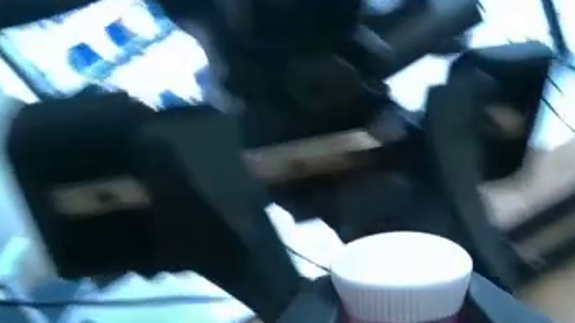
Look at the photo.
The point at 170,228 or the point at 458,302, which one's closer?

the point at 458,302

how far is it the point at 104,180 to the point at 25,68
In m, please.

3.274 meters

dist the point at 399,318 to the point at 170,228? In m, please.

0.104 meters

Can you tell me whether the point at 104,180 or the point at 25,68 is closer to the camera?

the point at 104,180

Please report the distance between the lens and the point at 399,318. In m, please.

0.084 meters

